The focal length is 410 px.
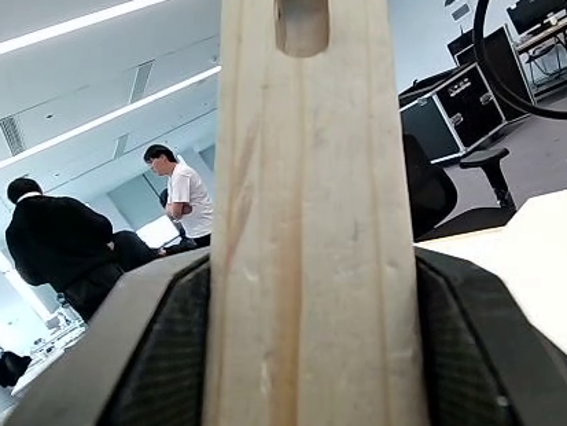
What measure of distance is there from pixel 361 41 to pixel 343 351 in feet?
0.221

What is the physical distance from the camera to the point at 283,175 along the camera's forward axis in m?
0.085

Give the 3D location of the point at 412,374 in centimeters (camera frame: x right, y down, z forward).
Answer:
(2.2, 2.8, 6.9)

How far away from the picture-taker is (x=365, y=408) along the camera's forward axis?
6.8cm

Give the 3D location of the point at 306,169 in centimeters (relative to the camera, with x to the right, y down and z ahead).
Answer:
(0.5, -0.9, 8.5)

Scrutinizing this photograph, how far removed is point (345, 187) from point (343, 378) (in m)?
0.036

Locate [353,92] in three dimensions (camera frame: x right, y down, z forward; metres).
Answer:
(0.015, -0.026, 0.090)

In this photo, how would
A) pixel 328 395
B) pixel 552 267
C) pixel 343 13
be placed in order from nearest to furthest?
pixel 328 395 → pixel 343 13 → pixel 552 267

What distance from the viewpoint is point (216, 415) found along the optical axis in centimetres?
7.1

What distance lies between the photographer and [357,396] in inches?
2.71

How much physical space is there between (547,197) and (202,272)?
34.51 inches

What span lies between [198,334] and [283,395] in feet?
0.060

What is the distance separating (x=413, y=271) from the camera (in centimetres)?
7.5

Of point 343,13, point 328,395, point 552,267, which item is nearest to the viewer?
point 328,395

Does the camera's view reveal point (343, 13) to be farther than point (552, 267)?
No

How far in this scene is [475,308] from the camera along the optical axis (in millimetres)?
60

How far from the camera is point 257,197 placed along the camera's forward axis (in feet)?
0.274

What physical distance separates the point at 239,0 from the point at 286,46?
0.052 ft

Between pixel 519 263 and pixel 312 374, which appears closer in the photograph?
pixel 312 374

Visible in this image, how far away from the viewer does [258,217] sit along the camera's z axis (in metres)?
0.082

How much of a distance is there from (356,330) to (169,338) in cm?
3.1

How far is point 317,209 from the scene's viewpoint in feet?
0.266
